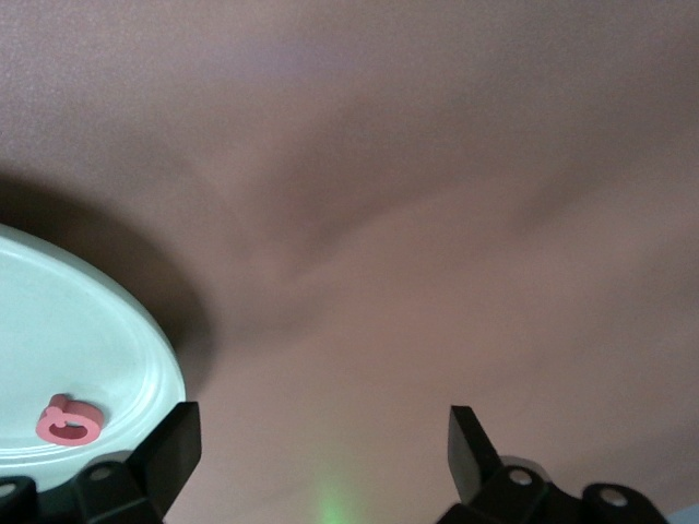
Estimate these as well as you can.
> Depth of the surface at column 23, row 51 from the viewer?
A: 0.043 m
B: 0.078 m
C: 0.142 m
C
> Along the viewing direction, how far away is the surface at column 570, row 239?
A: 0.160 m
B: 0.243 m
B
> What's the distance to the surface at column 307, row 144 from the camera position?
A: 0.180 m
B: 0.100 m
A
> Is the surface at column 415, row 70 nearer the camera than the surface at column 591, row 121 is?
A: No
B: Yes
B
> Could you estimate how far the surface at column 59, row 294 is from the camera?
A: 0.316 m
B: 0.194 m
B
